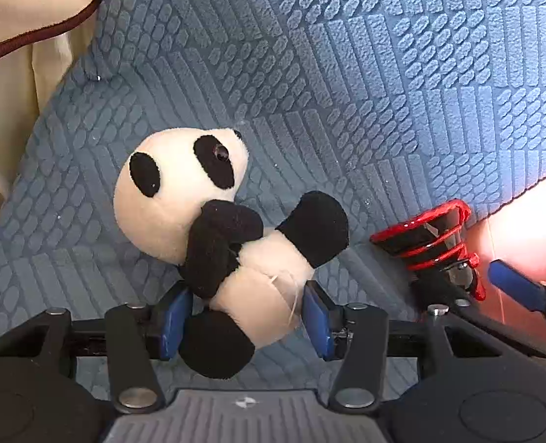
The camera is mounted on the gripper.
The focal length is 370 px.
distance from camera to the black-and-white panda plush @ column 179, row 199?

I'd estimate 13.1 centimeters.

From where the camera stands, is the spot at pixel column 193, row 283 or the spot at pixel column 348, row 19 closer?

It's the spot at pixel column 193, row 283.

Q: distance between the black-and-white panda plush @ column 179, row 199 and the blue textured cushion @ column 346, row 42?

15.7 centimeters or so.

